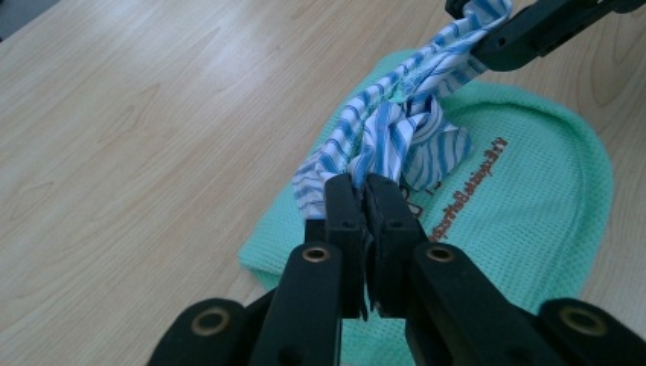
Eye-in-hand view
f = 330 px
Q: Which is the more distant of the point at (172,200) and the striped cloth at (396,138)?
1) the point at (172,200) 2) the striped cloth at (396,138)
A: 1
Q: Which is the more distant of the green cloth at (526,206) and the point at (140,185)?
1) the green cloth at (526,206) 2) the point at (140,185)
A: 2
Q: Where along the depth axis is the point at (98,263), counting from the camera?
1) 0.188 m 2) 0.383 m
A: 1
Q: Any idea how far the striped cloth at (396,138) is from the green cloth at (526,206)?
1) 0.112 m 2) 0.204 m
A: 1
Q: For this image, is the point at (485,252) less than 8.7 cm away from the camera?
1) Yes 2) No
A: 2
